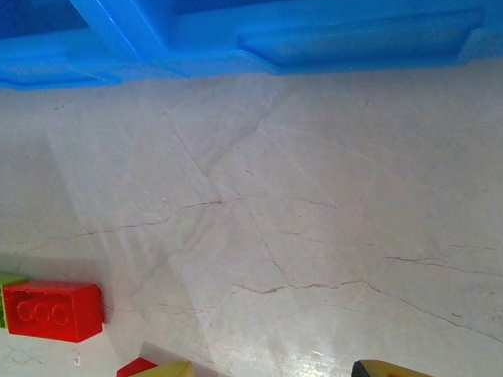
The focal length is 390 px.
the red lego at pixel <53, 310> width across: 0.03 metres.
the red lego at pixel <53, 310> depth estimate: 0.24 metres.
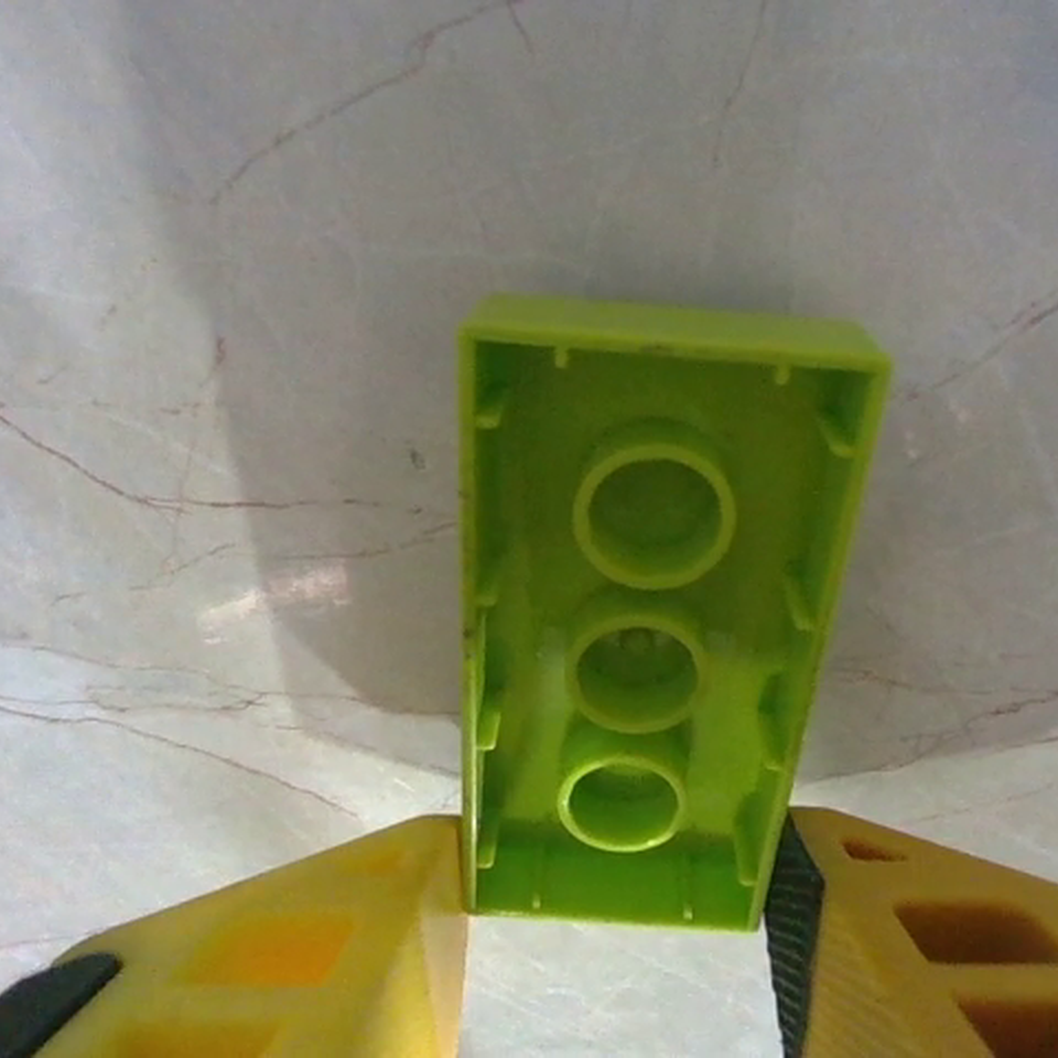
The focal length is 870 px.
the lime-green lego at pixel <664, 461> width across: 0.03 metres.
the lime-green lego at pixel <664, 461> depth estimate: 0.07 metres.
